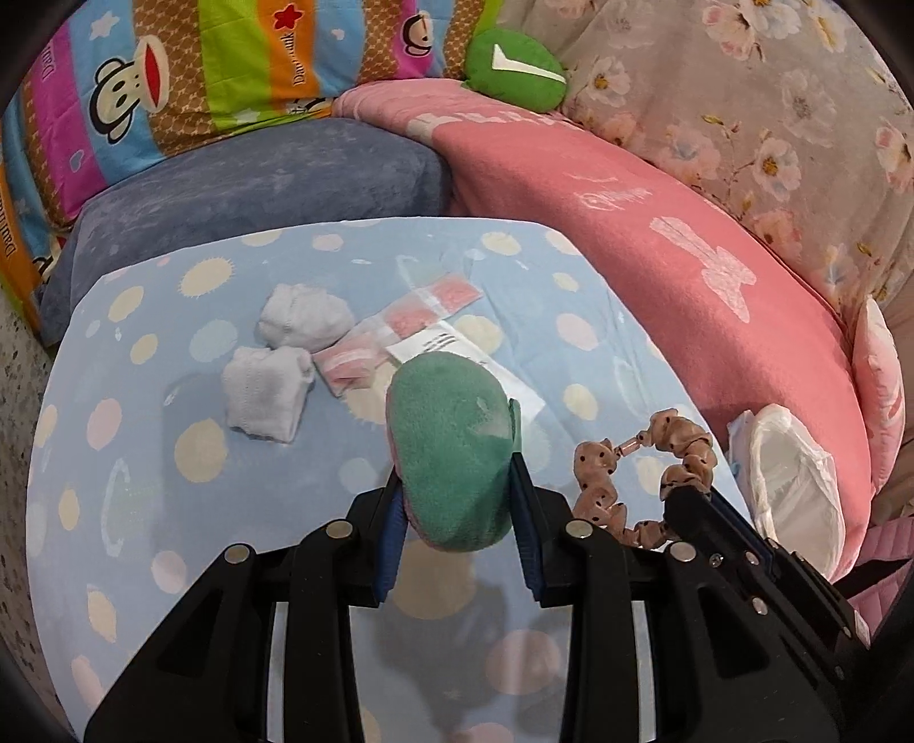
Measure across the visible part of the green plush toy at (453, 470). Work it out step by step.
Real size ≈ 6.7 cm
Opposite edges: (451, 352), (455, 552)
Size in pixels = √((455 − 451)² + (552 − 352)²) = 200 px
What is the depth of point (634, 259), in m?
0.425
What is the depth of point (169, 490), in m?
0.168
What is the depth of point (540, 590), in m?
0.064
